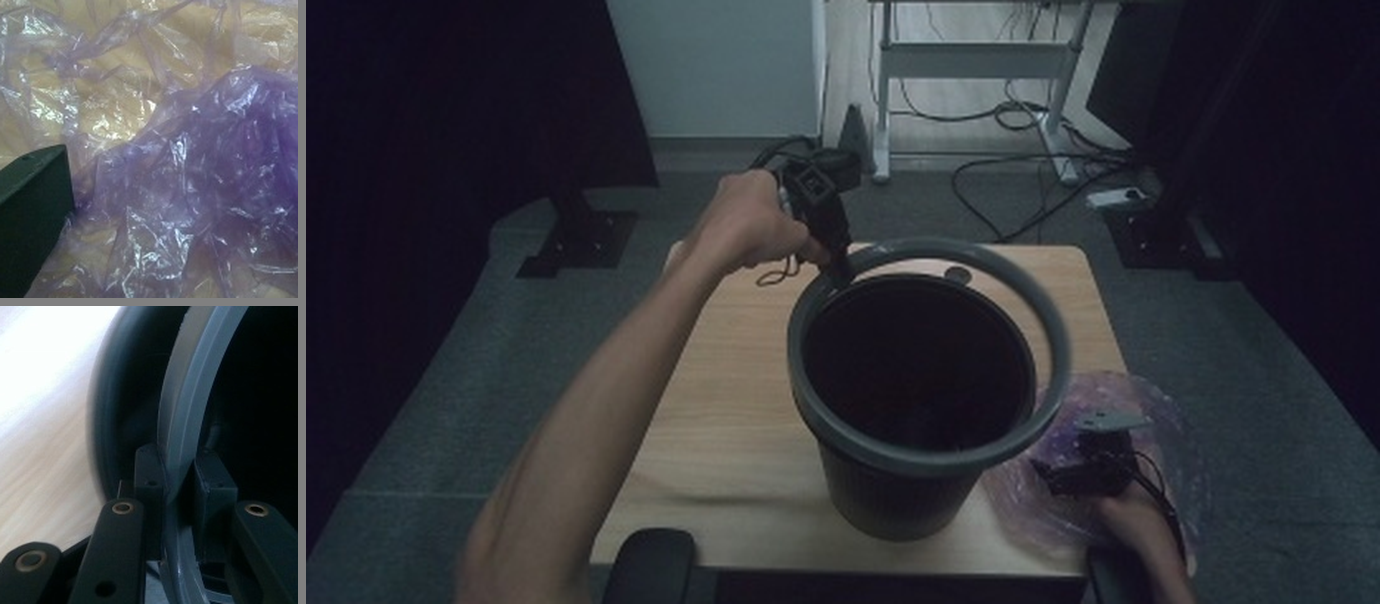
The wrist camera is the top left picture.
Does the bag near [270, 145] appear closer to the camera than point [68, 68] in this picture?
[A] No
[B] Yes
B

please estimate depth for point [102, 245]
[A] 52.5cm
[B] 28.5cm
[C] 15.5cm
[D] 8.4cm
D

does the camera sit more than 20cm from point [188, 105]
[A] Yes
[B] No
B

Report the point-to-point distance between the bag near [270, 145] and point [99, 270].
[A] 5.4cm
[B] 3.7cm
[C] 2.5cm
A

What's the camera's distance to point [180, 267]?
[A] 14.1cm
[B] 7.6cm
B

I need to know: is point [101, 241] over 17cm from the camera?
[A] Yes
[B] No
B

